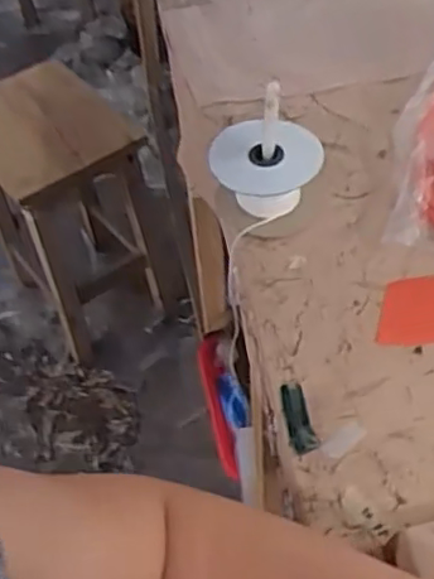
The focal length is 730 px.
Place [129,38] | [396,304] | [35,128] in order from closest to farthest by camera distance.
[396,304] → [35,128] → [129,38]

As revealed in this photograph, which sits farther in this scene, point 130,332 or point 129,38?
point 129,38

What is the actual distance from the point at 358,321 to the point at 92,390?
935 millimetres

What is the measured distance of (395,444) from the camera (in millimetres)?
479

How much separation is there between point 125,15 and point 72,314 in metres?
1.026

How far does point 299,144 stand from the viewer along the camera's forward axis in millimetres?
612

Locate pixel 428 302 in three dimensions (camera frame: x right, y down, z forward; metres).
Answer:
(0.163, 0.010, 0.557)

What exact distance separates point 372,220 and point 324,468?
232mm

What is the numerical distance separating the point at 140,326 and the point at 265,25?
29.08 inches

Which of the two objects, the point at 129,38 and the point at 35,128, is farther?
the point at 129,38

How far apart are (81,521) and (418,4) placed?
0.698m

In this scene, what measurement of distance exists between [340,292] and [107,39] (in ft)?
5.696

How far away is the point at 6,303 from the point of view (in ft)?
5.071

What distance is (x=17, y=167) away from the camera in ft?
3.823

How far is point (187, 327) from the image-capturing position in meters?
1.459

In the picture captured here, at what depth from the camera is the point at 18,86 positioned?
1.319 meters

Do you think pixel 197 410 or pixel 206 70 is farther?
pixel 197 410

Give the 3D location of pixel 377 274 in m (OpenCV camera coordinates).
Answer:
(0.128, -0.012, 0.580)

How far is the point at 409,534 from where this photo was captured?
0.419 m

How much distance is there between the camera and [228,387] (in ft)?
3.574

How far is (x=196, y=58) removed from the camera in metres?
0.791

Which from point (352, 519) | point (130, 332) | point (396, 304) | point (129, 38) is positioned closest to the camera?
point (352, 519)

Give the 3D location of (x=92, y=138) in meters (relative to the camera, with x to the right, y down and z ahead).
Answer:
(-0.207, -0.251, 1.263)
